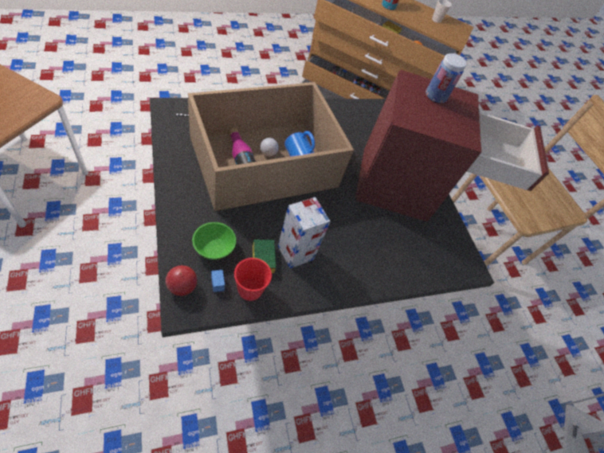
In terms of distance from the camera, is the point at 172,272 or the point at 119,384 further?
the point at 119,384

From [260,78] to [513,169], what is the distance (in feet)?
6.726

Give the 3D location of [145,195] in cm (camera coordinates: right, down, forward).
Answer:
(-79.2, -15.7, 205.9)

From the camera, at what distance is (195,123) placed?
1.146m

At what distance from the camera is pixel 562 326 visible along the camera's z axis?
2090mm

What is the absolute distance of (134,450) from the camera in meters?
1.452

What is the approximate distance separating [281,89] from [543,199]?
1.417 m

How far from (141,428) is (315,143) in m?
1.216

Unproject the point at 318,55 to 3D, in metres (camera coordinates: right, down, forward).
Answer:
(0.102, -1.072, 2.541)

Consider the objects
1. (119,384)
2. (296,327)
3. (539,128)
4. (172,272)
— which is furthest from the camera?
(296,327)

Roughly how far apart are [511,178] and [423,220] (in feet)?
0.928

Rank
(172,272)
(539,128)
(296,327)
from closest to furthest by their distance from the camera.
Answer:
(172,272) → (539,128) → (296,327)

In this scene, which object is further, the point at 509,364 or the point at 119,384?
the point at 509,364

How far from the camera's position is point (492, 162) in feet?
3.549

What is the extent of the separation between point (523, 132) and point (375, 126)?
1.438ft

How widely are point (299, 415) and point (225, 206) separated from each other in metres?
0.958

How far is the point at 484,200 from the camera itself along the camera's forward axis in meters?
2.500

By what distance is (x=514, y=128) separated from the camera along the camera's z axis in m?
1.192

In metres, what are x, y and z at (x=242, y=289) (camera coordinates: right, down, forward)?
(-0.141, 0.150, 0.960)

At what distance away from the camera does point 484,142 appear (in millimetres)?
1208

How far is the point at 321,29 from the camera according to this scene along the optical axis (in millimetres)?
2348

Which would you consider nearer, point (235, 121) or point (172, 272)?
point (172, 272)

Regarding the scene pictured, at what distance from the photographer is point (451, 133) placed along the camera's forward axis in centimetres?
104.7
